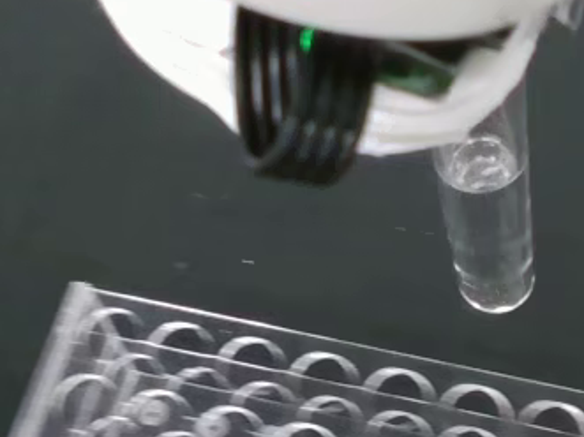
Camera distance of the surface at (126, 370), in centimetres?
40.0
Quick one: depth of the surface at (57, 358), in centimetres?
34.1
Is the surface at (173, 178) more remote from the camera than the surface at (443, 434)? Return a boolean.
True
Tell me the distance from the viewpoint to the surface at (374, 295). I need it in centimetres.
42.4
